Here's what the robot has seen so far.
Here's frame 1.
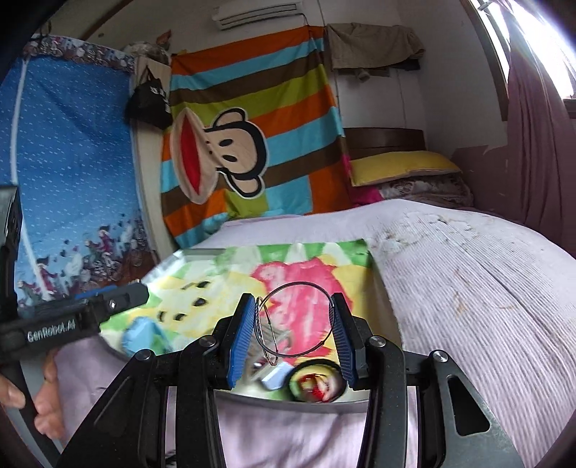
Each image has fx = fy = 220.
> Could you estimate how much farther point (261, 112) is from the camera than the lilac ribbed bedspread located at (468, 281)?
Approx. 46 inches.
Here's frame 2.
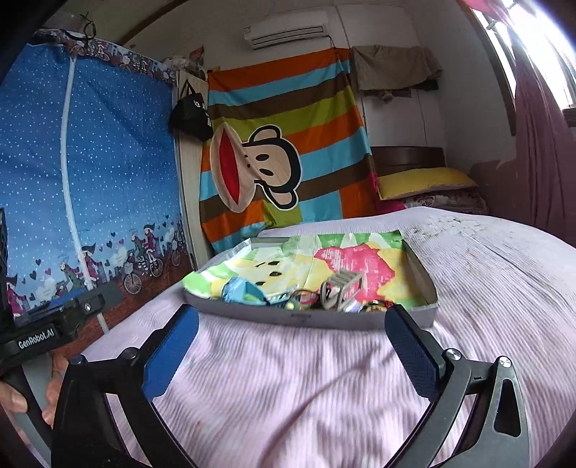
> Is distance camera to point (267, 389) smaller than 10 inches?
Yes.
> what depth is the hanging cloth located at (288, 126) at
Approx. 62 inches.
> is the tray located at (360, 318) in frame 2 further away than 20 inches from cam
No.
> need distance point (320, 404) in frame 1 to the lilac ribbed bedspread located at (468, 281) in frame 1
Approx. 9 inches.
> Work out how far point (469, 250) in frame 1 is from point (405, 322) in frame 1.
Approx. 7 inches.
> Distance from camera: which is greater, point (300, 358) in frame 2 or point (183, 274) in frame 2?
Point (183, 274) in frame 2.
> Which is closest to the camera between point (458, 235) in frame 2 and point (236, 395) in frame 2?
Point (236, 395) in frame 2.
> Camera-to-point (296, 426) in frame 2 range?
Approx. 5 inches.
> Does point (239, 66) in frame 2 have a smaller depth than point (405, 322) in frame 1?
No.
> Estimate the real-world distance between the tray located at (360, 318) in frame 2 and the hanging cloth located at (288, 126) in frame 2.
Approx. 66 inches.
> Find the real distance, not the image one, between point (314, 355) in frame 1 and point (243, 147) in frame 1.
Approx. 57 inches.
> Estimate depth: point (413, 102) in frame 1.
Approx. 51 inches.
